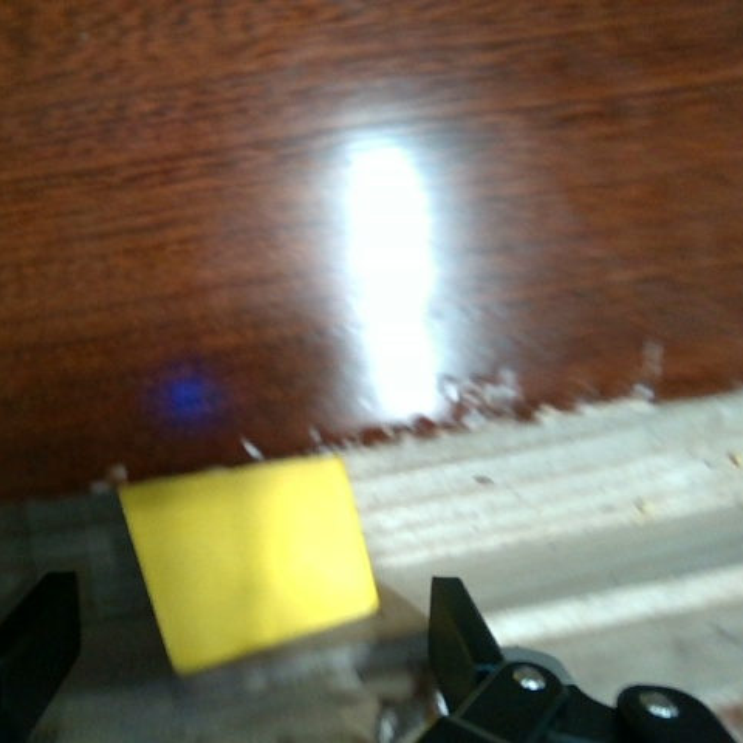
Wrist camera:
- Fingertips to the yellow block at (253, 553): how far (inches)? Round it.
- about 1in
